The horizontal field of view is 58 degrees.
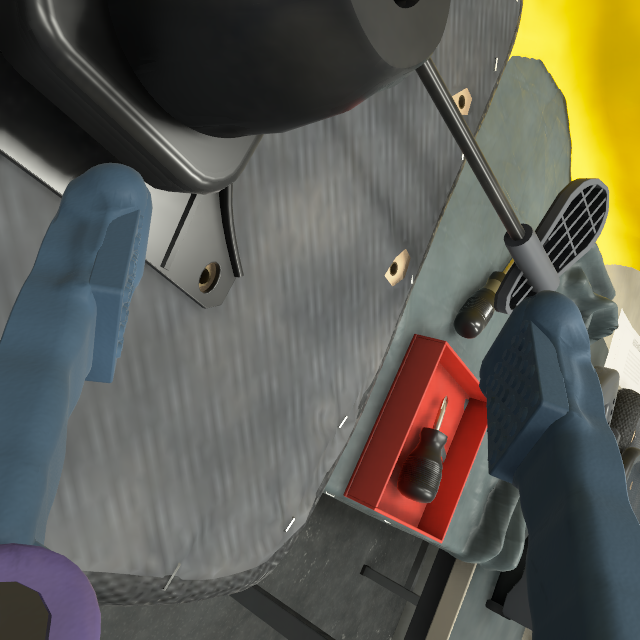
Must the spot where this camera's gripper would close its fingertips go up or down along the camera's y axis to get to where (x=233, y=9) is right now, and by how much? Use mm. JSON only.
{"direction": "up", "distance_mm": 52}

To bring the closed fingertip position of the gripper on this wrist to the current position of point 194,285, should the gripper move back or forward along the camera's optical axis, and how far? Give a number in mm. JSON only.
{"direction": "forward", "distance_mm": 87}

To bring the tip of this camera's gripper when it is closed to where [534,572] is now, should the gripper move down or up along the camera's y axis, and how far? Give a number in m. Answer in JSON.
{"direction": "down", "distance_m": 0.048}

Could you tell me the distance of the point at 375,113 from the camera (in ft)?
0.954

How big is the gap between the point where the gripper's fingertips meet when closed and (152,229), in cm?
9.5

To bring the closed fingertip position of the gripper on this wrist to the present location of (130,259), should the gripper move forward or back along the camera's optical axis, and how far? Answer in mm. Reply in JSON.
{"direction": "back", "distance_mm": 33}

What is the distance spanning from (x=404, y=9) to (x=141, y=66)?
0.062 meters

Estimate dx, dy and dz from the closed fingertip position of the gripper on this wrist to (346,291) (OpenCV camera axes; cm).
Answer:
(1.1, -0.7, 16.5)

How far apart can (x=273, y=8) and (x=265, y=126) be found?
3.3cm

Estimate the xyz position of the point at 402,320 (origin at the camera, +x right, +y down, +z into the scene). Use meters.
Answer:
(0.064, 0.000, 0.448)

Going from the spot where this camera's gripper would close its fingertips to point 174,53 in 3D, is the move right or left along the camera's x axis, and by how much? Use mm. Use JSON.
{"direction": "left", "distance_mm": 34}

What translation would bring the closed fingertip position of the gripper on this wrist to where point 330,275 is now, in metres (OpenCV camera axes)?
(0.003, -0.014, 0.153)

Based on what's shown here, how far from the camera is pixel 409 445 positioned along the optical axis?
1.637 feet

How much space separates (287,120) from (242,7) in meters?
0.029

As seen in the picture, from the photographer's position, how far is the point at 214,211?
0.223 meters

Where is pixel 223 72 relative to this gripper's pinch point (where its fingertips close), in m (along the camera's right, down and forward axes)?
(-0.024, -0.046, -0.008)

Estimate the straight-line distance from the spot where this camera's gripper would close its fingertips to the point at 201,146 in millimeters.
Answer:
60

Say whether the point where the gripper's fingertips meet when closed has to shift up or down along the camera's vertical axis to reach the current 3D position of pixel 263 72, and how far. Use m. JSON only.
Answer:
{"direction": "up", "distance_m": 0.045}

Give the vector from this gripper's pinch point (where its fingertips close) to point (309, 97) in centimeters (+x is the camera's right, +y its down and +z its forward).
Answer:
(-0.5, -4.0, -0.8)

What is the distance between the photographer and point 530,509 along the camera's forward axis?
104 millimetres
